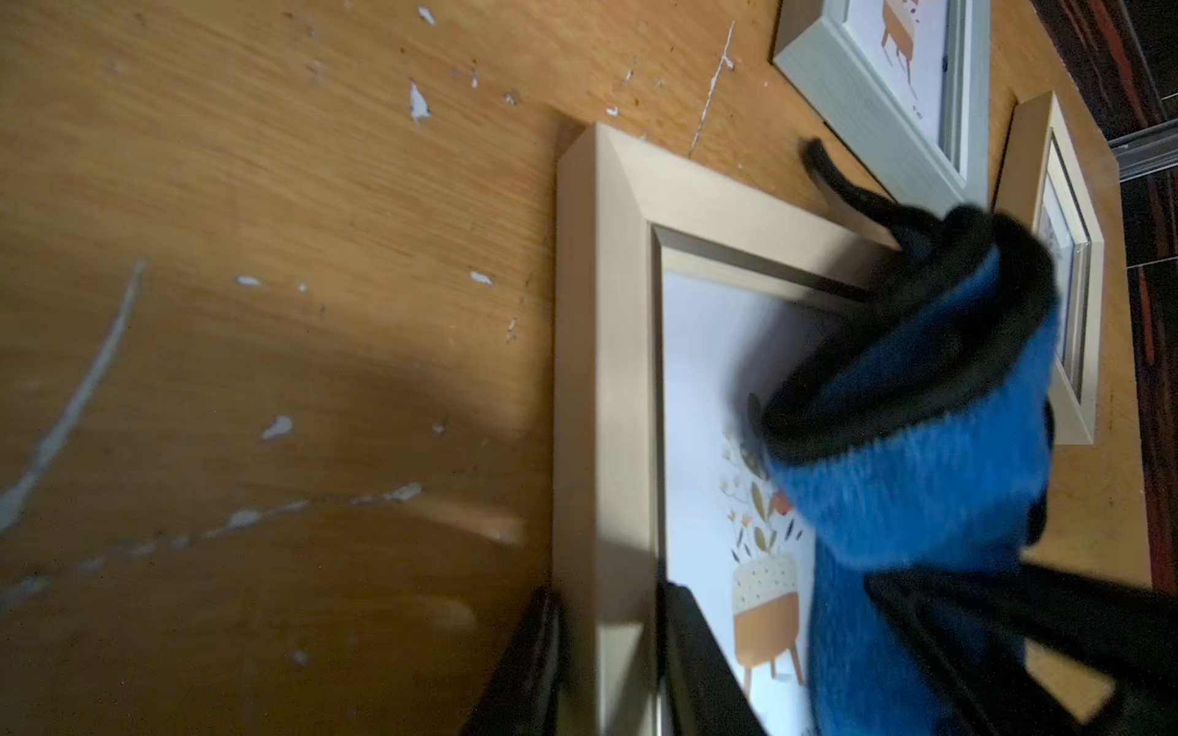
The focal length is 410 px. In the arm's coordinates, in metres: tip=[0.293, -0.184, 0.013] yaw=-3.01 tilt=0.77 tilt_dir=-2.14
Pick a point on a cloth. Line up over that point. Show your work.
Cloth: pixel (912, 460)
Where the gripper would land: (596, 600)
Gap right in the image ≈ 0.065 m
Gap up in the image ≈ 0.030 m
Image right, in the arm's axes = (cos(yaw), sin(yaw)) = (cos(-3.01), sin(-3.01)) = (-0.991, -0.131)
Image up, in the arm's axes = (-sin(yaw), cos(yaw)) = (0.131, -0.991)
Move = gap right * image right + gap up * image up = 0.065 * (-0.991, -0.131) + 0.030 * (0.131, -0.991) = (-0.060, -0.038) m
New position = tip + move = (0.293, -0.184) + (-0.060, -0.038) = (0.233, -0.222) m
Distance to move = sqrt((-0.060)^2 + (-0.038)^2) = 0.071 m
Lined up already (within 0.02 m)? 0.071 >= 0.02, so no
